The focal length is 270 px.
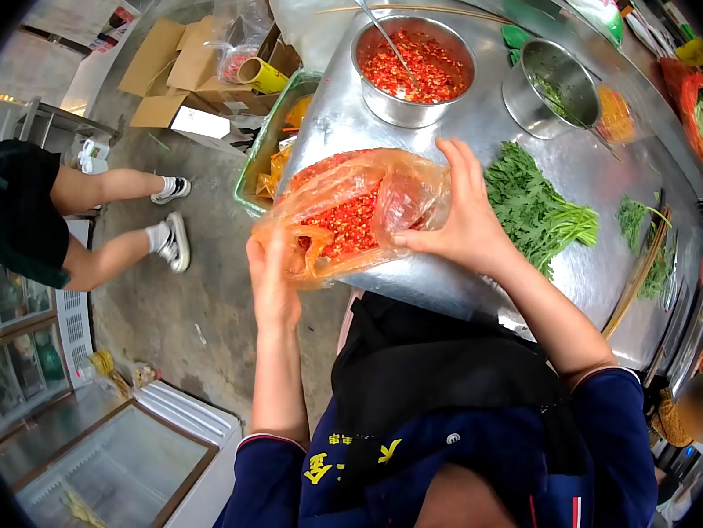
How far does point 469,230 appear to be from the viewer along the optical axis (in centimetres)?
23.7

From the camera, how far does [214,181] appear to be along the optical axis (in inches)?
42.27

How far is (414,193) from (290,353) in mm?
223

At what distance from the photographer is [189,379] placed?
1.211m

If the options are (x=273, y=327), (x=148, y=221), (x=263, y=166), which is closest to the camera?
(x=273, y=327)

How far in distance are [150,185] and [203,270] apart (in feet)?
1.600

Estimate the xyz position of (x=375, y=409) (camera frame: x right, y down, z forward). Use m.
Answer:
(0.020, 0.123, 0.205)

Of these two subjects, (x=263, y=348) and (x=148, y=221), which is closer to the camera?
(x=263, y=348)

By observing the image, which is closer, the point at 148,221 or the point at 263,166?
the point at 263,166

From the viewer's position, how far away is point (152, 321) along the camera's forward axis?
1.209 metres

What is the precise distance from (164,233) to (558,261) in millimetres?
1280

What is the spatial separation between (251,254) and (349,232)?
4.95 inches

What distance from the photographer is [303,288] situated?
1.095 feet

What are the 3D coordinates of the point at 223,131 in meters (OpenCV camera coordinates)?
(-0.448, -0.463, 0.787)

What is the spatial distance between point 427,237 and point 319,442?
212mm

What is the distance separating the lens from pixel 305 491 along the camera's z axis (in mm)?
151

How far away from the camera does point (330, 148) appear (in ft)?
1.191

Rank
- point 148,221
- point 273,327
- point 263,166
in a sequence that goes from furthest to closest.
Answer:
point 148,221 → point 263,166 → point 273,327

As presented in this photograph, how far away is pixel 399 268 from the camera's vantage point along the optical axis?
369 millimetres

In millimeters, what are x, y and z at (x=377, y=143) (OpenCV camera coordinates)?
(37, -172, 359)

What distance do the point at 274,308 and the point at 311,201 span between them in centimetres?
13.2

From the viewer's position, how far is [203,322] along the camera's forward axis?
1.162 m
